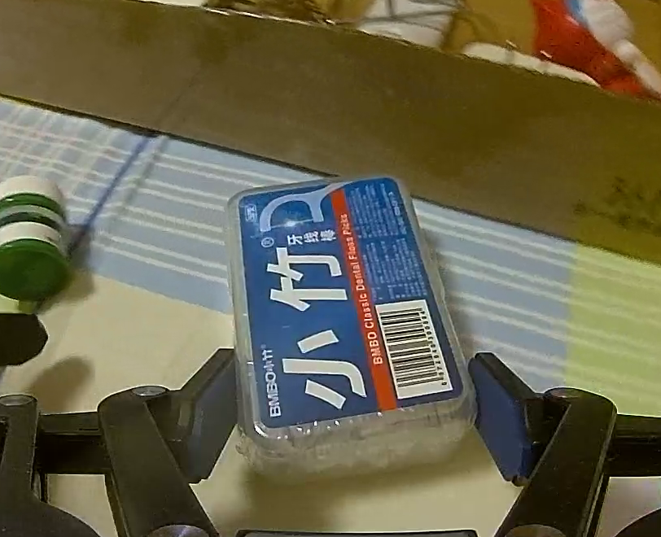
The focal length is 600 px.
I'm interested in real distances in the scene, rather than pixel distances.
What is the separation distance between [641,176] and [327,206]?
9.8 centimetres

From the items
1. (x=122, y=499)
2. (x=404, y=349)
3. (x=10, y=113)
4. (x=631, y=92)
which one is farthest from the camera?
(x=10, y=113)

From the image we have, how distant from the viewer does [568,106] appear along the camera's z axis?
0.528ft

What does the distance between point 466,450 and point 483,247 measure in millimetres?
72

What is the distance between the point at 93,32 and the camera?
8.03 inches

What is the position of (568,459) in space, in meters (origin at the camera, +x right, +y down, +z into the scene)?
(0.031, 0.026, 0.075)

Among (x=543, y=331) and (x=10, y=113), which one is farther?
(x=10, y=113)

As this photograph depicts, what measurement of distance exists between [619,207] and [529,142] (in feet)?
0.131

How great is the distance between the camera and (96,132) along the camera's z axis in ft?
0.807

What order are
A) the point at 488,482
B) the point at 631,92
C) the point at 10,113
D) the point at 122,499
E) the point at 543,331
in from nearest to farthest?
the point at 122,499 < the point at 488,482 < the point at 543,331 < the point at 631,92 < the point at 10,113

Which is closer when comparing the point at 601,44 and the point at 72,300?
the point at 72,300

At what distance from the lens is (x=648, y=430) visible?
0.083m

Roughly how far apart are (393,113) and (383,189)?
0.031 m

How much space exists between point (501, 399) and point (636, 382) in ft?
0.295

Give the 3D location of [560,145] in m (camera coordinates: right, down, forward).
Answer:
(0.070, -0.037, 0.173)

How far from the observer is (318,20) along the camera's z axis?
28.3 cm

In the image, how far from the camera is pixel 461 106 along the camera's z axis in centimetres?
17.5

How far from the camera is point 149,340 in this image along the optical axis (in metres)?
0.186

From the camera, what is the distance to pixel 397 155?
0.660 ft

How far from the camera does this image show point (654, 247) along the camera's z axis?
0.632ft

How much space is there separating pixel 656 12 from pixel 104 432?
35.7cm

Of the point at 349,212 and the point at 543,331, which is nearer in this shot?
the point at 349,212

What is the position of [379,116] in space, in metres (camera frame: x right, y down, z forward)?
(0.016, -0.048, 0.190)
